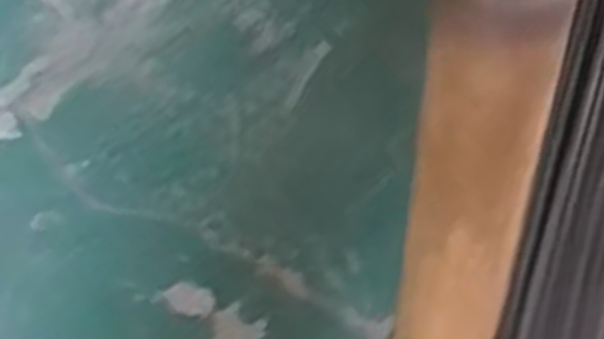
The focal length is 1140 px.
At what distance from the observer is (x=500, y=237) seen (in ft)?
2.823

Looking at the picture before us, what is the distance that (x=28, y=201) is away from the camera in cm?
197.3

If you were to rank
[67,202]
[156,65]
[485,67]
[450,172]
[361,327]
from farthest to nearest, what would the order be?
[156,65] > [67,202] > [361,327] > [450,172] > [485,67]

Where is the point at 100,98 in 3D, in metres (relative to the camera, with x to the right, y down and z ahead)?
(-0.363, -0.128, 2.121)

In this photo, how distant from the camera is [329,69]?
2.157 meters

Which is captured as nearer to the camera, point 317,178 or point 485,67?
point 485,67

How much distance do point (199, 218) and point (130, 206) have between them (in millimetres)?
120

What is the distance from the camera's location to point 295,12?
2.229 m

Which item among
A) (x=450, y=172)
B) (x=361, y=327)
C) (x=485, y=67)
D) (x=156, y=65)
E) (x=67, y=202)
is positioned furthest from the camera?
(x=156, y=65)

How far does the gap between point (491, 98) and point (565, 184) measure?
0.470 m

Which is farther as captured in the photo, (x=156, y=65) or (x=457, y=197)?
(x=156, y=65)

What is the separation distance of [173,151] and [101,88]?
0.673 feet

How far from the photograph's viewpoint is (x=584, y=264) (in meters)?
1.111

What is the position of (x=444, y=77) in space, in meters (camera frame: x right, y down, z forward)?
(0.090, -0.058, 0.725)

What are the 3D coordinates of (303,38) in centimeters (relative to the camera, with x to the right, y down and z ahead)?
(0.4, -24.8, 218.8)

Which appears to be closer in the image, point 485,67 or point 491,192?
point 485,67

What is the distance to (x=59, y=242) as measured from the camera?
6.350 feet

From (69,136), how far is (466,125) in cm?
142.8

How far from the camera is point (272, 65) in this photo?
2.161 meters

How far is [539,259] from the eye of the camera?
1.111 m

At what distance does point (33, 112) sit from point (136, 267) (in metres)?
0.394

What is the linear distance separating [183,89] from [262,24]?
210 mm

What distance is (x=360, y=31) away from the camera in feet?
7.151
